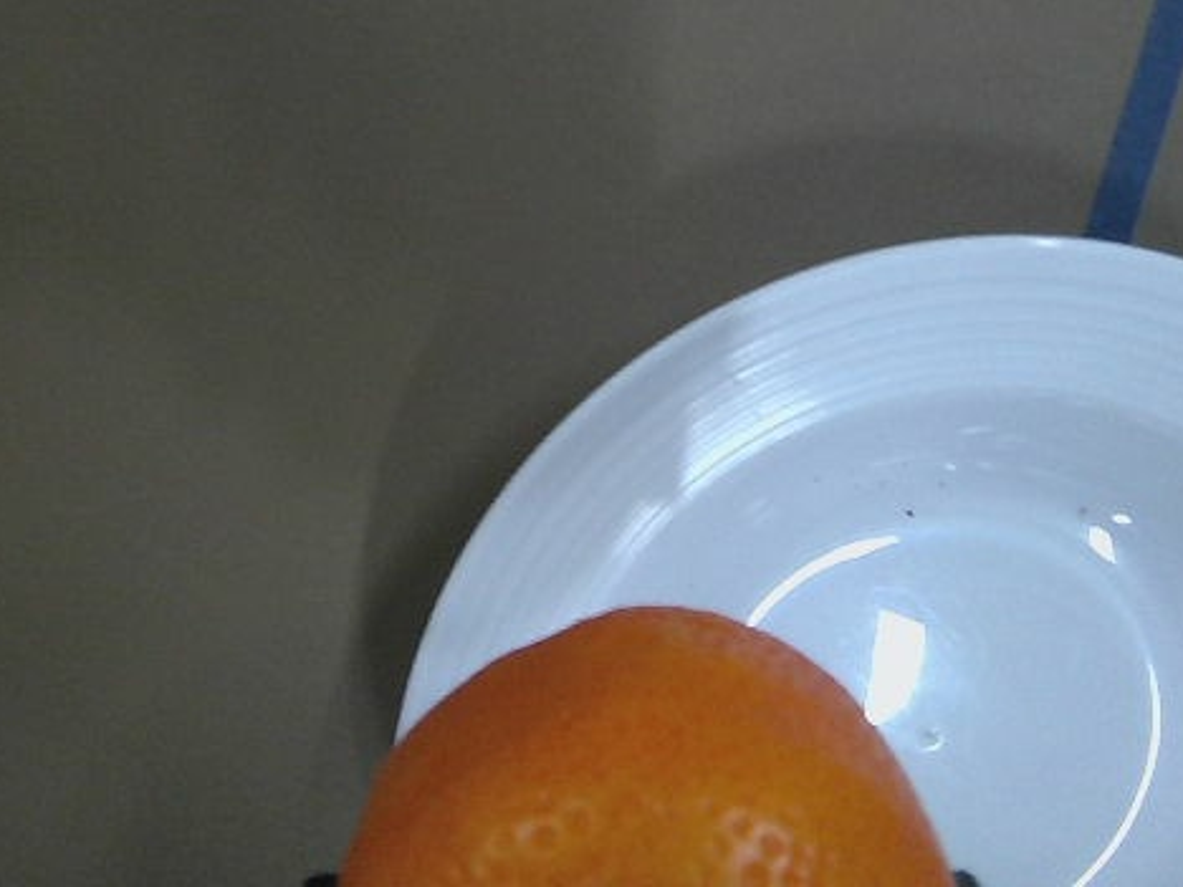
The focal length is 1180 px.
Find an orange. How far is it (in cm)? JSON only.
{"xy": [655, 746], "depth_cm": 11.8}
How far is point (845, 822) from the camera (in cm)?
11.8
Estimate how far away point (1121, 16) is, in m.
0.24
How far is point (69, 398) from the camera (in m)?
0.24
